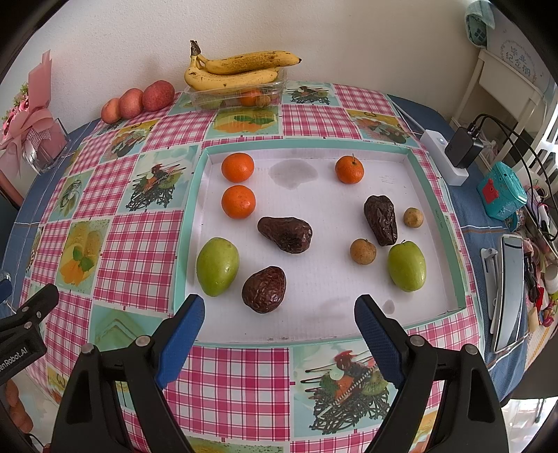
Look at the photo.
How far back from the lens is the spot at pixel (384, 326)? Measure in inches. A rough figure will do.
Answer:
3 inches from the camera.
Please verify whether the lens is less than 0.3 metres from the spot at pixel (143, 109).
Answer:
no
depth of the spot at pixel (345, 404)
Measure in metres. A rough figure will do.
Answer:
0.15 metres, roughly.
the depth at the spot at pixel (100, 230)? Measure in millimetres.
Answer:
Looks like 236 millimetres.
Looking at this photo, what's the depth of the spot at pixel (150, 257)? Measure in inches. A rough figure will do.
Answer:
That's 9 inches.
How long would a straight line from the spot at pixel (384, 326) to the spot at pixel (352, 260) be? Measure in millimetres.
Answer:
I get 140 millimetres.
